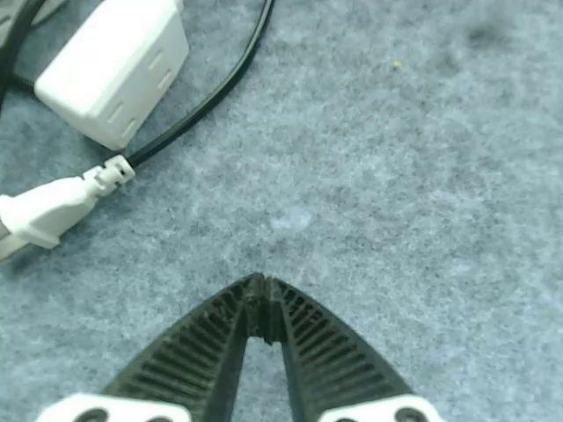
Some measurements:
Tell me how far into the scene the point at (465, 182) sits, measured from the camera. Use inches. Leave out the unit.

5.6

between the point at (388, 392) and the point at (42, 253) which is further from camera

point at (42, 253)

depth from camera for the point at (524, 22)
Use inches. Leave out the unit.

6.0

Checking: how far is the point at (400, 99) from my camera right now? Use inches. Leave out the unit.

5.7

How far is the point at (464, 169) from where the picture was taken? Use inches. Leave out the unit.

5.6

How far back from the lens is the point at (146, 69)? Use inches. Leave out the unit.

5.0

